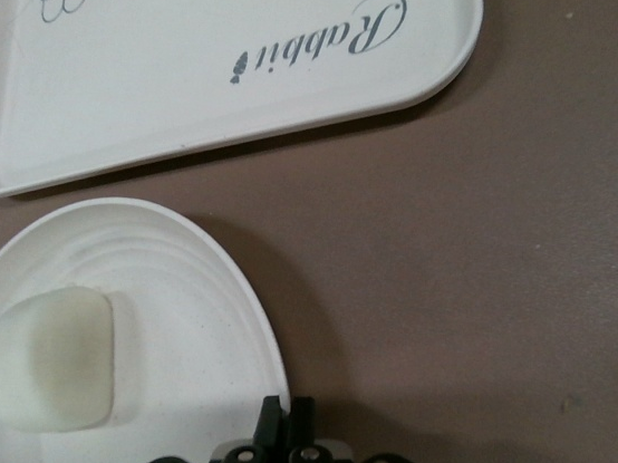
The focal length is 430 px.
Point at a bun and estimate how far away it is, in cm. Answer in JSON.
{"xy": [49, 357], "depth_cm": 17.2}
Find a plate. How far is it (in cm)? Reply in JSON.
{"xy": [180, 318], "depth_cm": 19.0}
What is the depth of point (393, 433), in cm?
15.5
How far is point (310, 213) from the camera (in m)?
0.184
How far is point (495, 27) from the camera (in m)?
0.169
